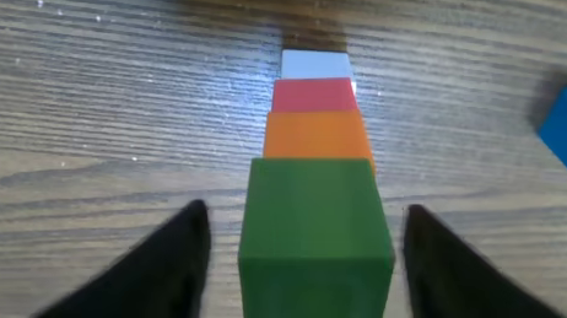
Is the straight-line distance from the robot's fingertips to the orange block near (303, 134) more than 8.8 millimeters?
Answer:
yes
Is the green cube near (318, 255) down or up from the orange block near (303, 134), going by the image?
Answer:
down
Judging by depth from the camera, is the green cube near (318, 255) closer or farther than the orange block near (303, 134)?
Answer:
closer
